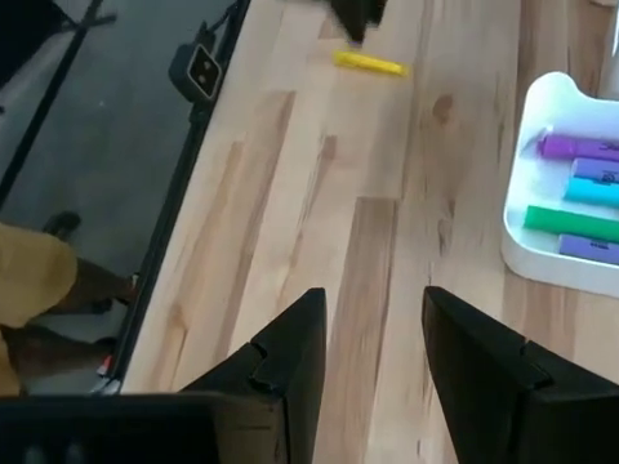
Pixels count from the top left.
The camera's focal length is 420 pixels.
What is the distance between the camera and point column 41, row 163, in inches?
Around 68.3 in.
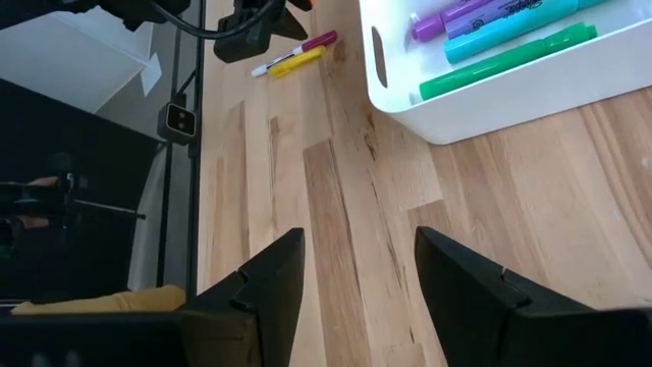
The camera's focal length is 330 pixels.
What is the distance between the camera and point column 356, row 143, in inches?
Around 12.8 in.
